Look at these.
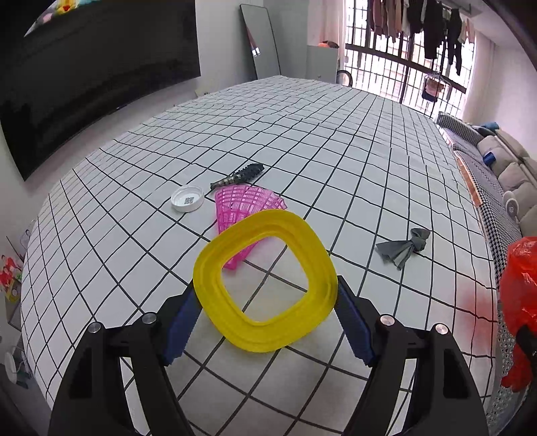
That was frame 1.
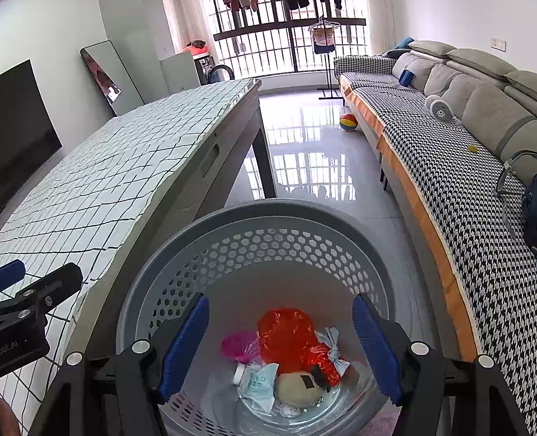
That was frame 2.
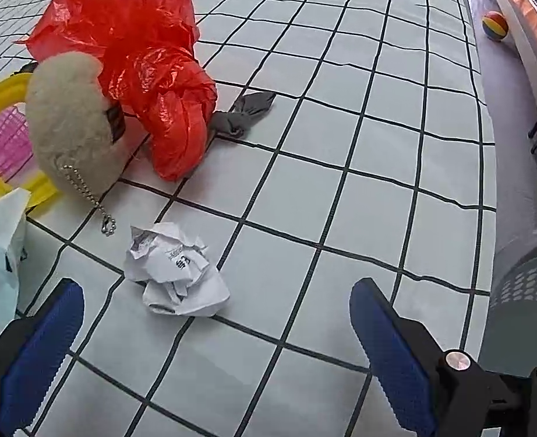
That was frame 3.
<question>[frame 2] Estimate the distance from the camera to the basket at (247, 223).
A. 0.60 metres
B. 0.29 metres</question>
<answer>B.</answer>
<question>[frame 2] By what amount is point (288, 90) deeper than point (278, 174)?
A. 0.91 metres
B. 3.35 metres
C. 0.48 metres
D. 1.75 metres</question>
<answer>D.</answer>
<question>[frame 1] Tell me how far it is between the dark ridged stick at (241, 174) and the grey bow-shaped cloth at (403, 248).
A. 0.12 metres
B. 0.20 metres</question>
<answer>B.</answer>
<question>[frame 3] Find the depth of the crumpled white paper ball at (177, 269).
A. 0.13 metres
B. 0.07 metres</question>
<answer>A.</answer>
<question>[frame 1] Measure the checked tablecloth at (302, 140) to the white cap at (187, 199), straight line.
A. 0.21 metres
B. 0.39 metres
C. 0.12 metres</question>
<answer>A.</answer>
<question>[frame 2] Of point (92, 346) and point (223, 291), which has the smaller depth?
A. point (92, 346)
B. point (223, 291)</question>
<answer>A.</answer>
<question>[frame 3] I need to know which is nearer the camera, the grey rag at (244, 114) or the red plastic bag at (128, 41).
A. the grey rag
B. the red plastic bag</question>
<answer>B.</answer>
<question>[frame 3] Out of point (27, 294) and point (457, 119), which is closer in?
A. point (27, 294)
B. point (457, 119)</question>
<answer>A.</answer>
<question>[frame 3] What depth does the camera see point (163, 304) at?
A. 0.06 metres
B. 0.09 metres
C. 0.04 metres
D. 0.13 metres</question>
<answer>D.</answer>
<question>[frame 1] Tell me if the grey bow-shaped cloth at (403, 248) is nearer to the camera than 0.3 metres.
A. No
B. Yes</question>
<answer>B.</answer>
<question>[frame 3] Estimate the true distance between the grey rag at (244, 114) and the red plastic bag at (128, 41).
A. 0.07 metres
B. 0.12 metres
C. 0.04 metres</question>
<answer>A.</answer>
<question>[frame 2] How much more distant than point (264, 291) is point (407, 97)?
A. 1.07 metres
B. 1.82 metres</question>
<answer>A.</answer>
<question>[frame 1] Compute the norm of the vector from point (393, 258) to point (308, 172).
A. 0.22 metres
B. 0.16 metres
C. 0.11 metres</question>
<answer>B.</answer>
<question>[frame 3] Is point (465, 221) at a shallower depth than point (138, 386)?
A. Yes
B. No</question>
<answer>B.</answer>
